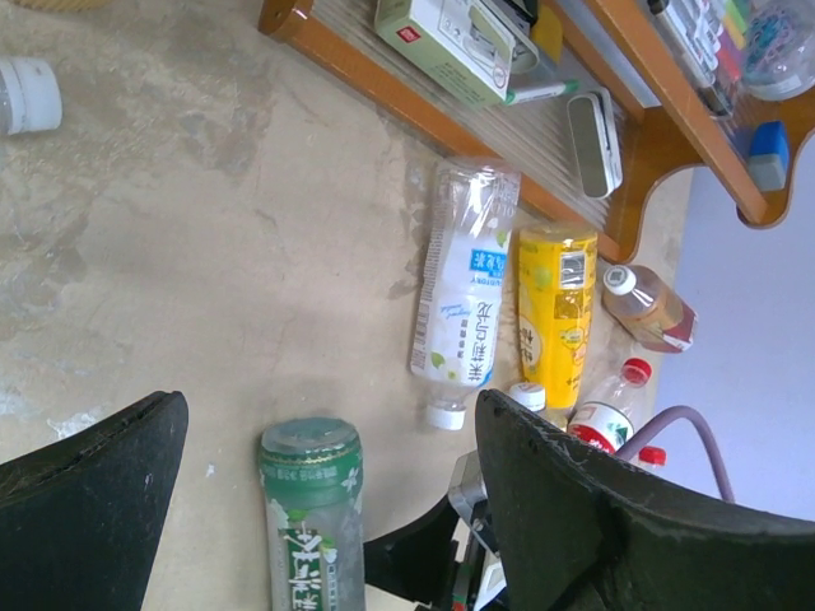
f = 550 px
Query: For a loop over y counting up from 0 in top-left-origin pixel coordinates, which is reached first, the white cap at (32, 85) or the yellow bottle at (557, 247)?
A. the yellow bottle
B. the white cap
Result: B.
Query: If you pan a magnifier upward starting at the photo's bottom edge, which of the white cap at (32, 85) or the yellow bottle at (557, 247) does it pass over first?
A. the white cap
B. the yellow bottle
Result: B.
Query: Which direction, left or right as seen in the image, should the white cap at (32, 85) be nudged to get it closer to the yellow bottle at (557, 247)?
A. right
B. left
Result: A.
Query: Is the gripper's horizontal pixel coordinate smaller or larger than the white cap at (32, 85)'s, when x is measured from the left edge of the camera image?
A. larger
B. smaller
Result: A.
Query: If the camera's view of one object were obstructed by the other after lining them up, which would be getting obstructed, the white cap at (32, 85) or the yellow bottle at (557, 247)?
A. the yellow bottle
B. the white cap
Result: A.
